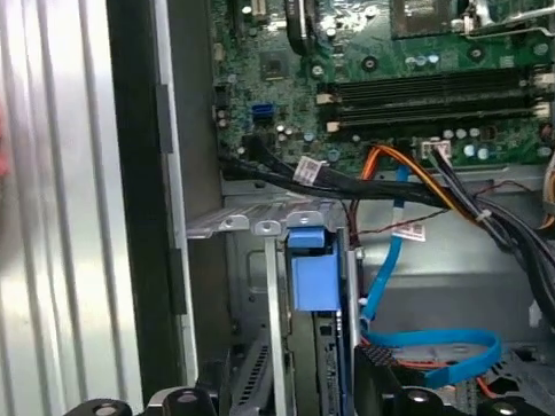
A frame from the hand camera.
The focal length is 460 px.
the depth move for the blue bracket at pixel x=314, y=269 to reach the motherboard at pixel x=352, y=45, relative to the camera, is farther
The vertical direction in the picture that takes the blue bracket at pixel x=314, y=269 to the motherboard at pixel x=352, y=45 is up.
